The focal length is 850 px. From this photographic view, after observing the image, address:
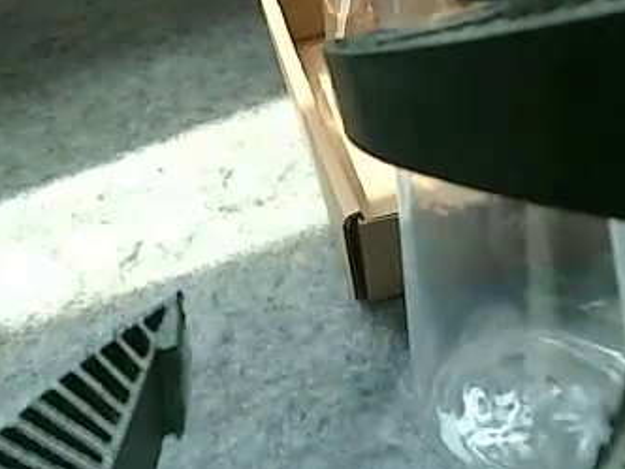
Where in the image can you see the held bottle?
(509, 309)

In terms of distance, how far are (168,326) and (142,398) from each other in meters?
0.018

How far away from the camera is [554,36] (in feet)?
0.267

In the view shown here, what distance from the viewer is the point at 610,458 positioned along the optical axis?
0.317ft

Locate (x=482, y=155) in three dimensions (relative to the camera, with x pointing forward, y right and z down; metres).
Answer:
(0.094, 0.018, -0.009)

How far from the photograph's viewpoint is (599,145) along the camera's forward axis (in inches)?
3.23

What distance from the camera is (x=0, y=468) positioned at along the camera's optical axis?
93 millimetres

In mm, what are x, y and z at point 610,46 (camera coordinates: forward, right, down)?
(77, 26, -16)

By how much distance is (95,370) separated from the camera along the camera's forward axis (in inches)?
4.41

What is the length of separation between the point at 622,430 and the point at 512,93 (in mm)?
41

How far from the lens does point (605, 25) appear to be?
0.077 metres

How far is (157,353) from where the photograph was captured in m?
0.120

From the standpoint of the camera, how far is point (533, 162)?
0.291 feet
